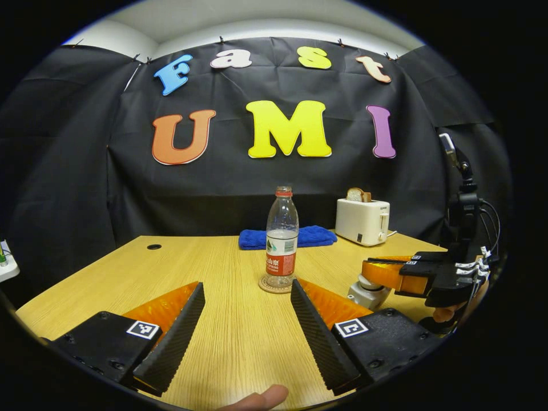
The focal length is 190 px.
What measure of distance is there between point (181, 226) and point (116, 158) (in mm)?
473

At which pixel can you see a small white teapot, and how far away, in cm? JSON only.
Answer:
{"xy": [363, 296], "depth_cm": 20.8}

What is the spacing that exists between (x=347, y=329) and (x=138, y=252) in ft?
1.903

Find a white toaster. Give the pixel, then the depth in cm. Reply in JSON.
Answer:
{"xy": [362, 222], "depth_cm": 54.5}

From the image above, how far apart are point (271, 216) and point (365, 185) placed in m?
0.578

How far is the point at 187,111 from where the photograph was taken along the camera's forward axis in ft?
2.075

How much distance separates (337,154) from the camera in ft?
2.277

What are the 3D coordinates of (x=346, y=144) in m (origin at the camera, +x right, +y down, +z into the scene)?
(0.314, -0.293, 0.687)

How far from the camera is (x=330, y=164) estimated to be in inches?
27.39

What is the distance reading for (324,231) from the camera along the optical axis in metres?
0.654

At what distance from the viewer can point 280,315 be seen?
236 millimetres

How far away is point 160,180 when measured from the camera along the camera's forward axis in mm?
613

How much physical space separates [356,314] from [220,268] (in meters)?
0.374

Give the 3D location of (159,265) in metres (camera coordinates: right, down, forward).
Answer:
(-0.287, 0.175, 0.369)

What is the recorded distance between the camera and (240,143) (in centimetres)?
66.2

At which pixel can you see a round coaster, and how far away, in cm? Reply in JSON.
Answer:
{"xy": [274, 285], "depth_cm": 32.7}

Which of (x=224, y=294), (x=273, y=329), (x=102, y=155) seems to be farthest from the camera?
(x=102, y=155)

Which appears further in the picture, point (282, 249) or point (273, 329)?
point (282, 249)

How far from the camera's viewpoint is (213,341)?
0.165 metres

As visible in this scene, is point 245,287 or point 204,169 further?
point 204,169

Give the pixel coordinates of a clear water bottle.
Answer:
(282, 240)
